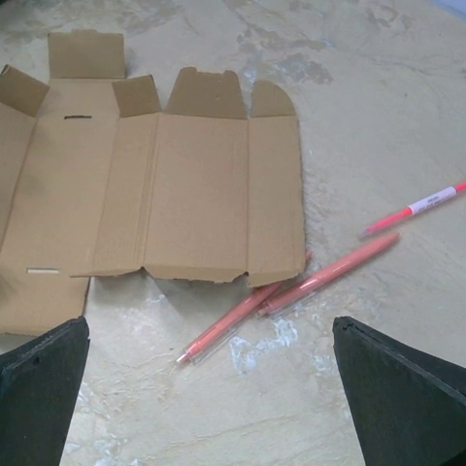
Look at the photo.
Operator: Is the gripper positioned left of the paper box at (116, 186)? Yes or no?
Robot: no
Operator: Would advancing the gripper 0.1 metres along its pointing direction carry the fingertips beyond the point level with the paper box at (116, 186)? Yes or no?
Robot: no
